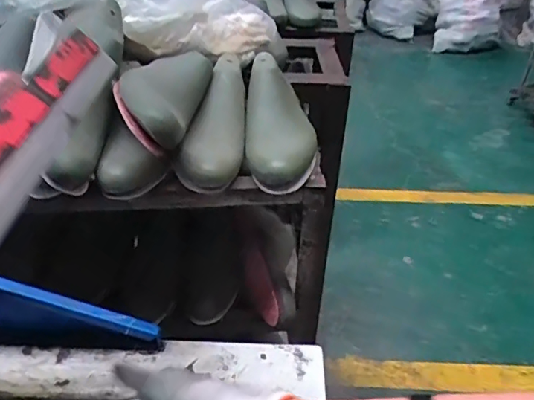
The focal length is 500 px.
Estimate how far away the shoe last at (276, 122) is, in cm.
66.8
